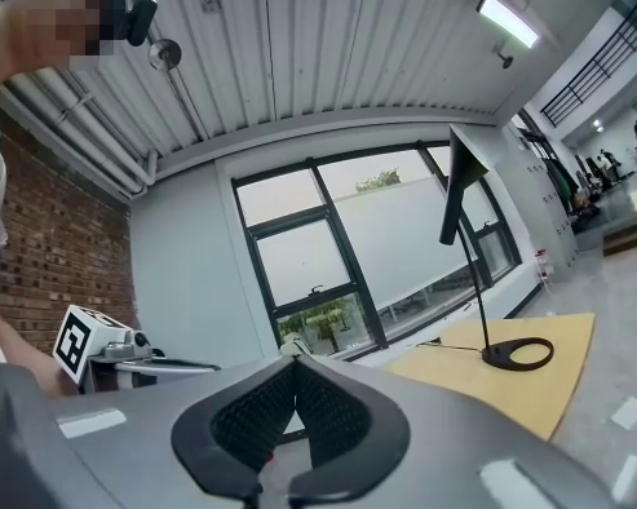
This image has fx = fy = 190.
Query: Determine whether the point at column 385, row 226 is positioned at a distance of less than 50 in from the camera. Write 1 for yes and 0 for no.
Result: 0
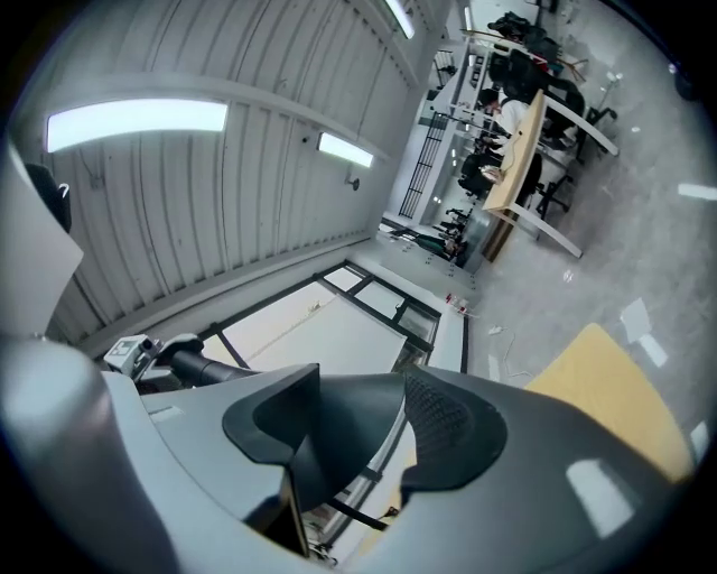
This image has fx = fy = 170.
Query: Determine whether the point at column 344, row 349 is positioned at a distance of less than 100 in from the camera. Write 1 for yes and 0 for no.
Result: 1
